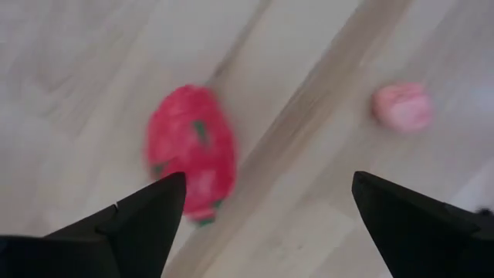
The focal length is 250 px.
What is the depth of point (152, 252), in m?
0.079
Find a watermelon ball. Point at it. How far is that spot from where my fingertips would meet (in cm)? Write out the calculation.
Where the fingertips would meet: pixel (272, 185), depth ≈ 11.0 cm
Watermelon ball: pixel (191, 140), depth ≈ 11.5 cm
Forward = object depth - fingertip depth = 11.5 - 11.0 = 0.5 cm
Right of the fingertips ≈ -3.7 cm
Down from the fingertips ≈ -2.0 cm
Total distance = √(forward² + right² + down²) = √(0.5² + (-3.7)² + (-2.0)²) = 4.2 cm
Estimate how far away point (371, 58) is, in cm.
15.0
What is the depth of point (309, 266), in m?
0.189
